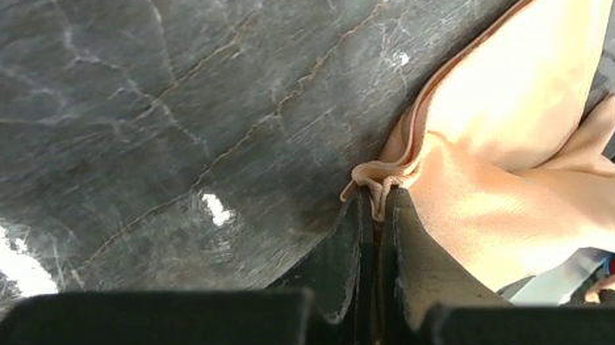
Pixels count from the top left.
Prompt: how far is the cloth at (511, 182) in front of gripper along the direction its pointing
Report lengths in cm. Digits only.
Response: 2.4

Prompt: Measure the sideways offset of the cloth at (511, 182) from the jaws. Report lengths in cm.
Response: right 4.7

